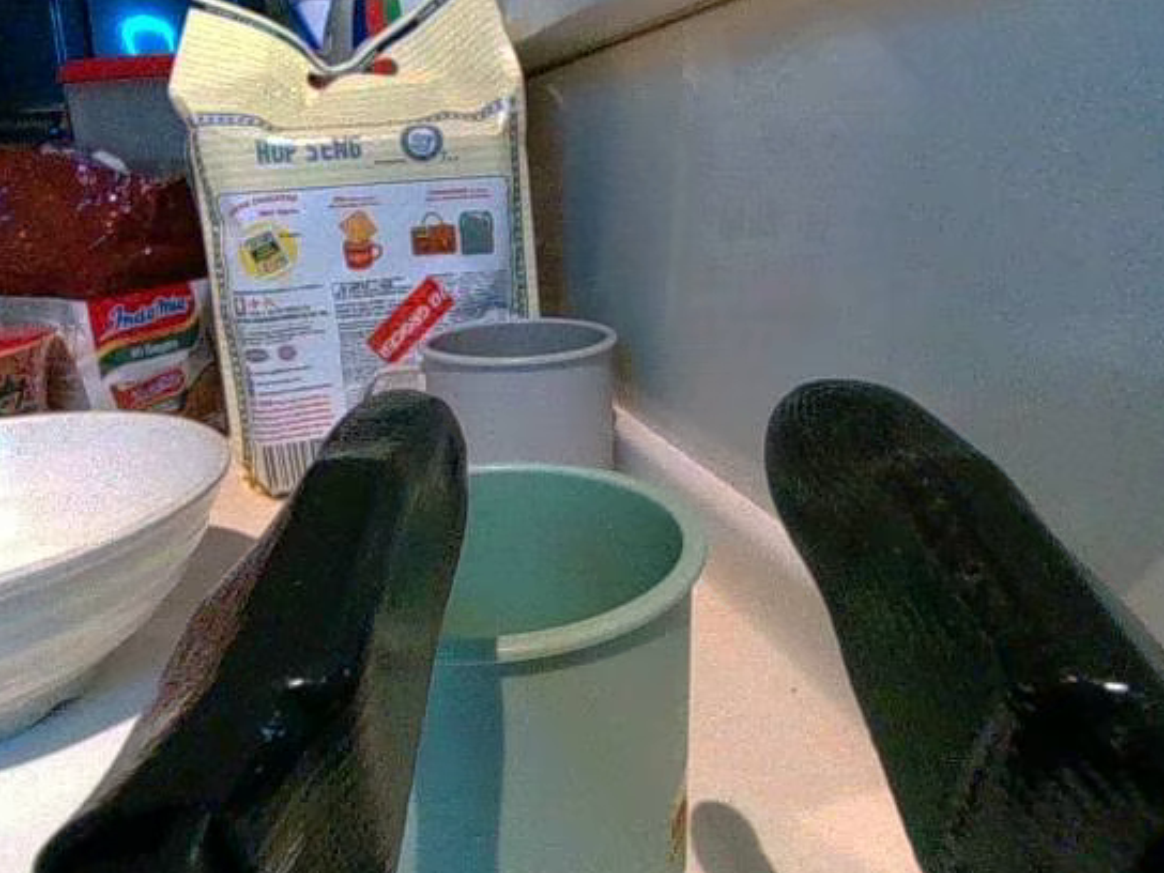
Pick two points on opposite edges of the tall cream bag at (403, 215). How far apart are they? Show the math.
Physical span: about 14.6 cm
Edges: (209, 250), (527, 193)
Span in the image = sqrt((527 - 209)^2 + (250 - 193)^2) = 323 px
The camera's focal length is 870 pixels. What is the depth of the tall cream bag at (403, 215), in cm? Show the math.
Distance from the camera = focal length * physical span / span in the image = 870 * 14.6 / 323 = 39.3 cm
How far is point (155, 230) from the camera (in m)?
0.449
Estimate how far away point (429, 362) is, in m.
0.363
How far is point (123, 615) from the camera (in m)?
0.240
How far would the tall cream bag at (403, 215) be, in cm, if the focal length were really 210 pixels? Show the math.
Distance from the camera = focal length * physical span / span in the image = 210 * 14.6 / 323 = 9.5 cm
